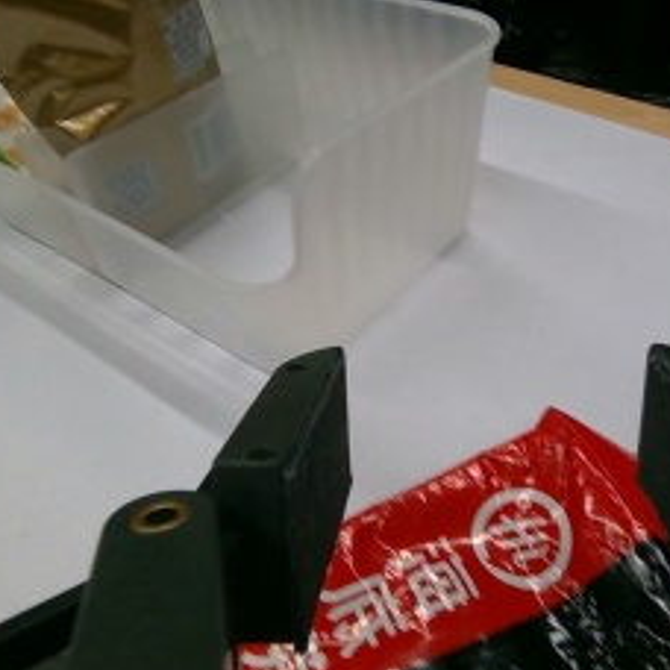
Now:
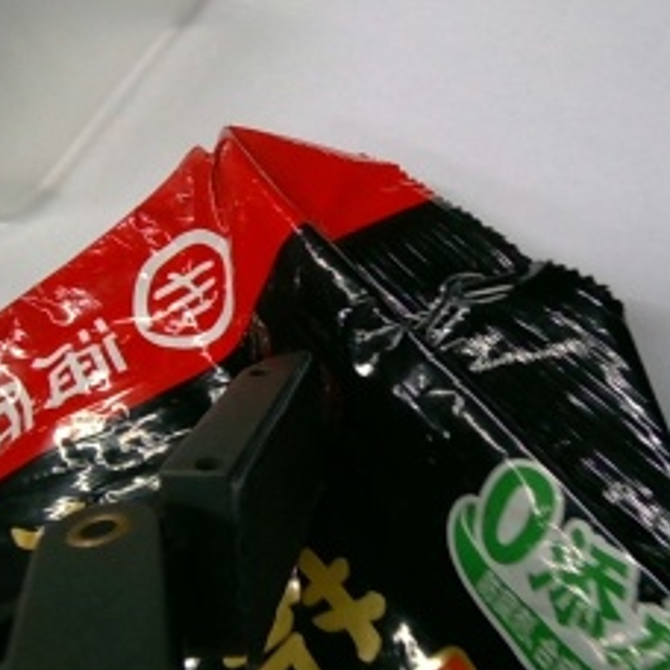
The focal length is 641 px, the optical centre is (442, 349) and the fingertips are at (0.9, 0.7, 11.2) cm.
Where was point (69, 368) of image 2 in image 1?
[429, 580]
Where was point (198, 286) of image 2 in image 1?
[529, 535]
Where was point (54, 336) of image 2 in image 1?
[405, 540]
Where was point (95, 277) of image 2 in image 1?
[444, 502]
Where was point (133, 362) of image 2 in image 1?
[481, 591]
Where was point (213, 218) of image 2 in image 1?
[552, 486]
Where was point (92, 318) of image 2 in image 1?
[437, 534]
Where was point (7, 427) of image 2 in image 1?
[376, 619]
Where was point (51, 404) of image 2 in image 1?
[420, 611]
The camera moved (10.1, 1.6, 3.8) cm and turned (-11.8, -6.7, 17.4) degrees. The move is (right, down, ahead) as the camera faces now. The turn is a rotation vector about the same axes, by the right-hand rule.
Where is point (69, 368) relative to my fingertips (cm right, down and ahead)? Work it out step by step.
In image 1: (429, 580)
Lens distortion: small
Corrected for the turn = (429, 580) rotated by (11.8, 6.7, -17.4) degrees = (550, 425)
Disparity in x = 550 - 69 = 481 px
Pixels from centre = 550 - 442 = 108 px
Depth = (focal length * move right - pixels from centre * move ahead) / disparity = (641 * 10.1 - 108 * 3.8) / 481 = (6474.1 - 410.4) / 481 = 6063.7 / 481 = 12.6 cm
Right of the camera = (x - centre x) * depth / focal length = (69 - 442) * 12.6 / 641 = -7.3 cm
Down from the camera = (y - centre y) * depth / focal length = (368 - 349) * 12.6 / 641 = 0.4 cm
Offset = (right, down, depth) - fingertips = (-7.3, 0.4, 12.6) - (0.9, 0.7, 11.2) = (-8.2, -0.3, 1.4) cm
Between the fingers? no
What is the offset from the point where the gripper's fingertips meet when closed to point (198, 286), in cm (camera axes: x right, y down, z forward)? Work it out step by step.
In image 1: (529, 535)
Lens distortion: small
Corrected for the turn = (529, 535) rotated by (11.8, 6.7, -17.4) degrees = (634, 358)
Disparity in x = 634 - 198 = 436 px
Pixels from centre = 634 - 442 = 192 px
Depth = (focal length * move right - pixels from centre * move ahead) / disparity = (641 * 10.1 - 192 * 3.8) / 436 = (6474.1 - 729.6) / 436 = 5744.5 / 436 = 13.2 cm
Right of the camera = (x - centre x) * depth / focal length = (198 - 442) * 13.2 / 641 = -5.0 cm
Down from the camera = (y - centre y) * depth / focal length = (286 - 349) * 13.2 / 641 = -1.3 cm
Offset = (right, down, depth) - fingertips = (-5.0, -1.3, 13.2) - (0.9, 0.7, 11.2) = (-5.9, -2.0, 2.0) cm
Between the fingers? no
